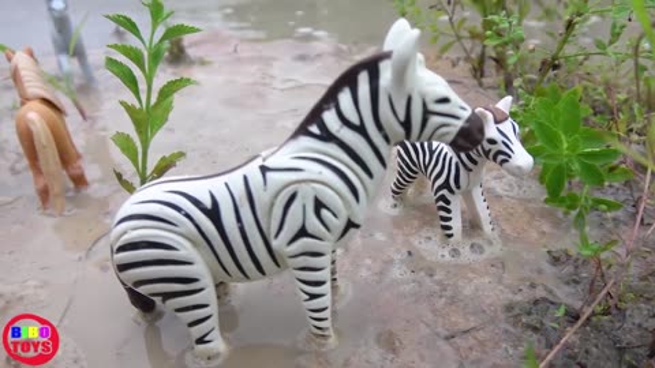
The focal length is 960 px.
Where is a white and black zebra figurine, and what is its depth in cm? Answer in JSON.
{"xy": [285, 196], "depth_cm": 31.2}
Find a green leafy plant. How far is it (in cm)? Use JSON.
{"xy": [573, 162], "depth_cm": 33.4}
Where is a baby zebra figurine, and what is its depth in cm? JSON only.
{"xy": [463, 169], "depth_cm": 37.7}
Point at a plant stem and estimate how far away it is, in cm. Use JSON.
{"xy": [148, 106], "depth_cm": 37.2}
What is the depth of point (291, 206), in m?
0.31
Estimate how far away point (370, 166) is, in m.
0.32
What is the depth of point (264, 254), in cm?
32.3
